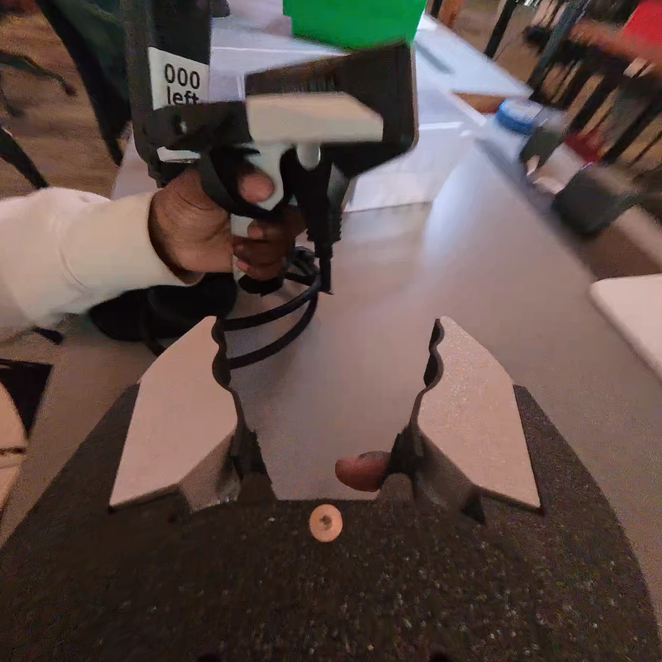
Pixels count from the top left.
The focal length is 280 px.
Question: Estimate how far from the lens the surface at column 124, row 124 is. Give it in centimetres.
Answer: 80.1 cm.

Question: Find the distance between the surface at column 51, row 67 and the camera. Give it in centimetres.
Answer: 207.2 cm.

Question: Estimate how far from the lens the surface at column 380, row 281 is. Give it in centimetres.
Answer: 30.5 cm.

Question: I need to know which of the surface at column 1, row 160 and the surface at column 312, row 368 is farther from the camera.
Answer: The surface at column 1, row 160.

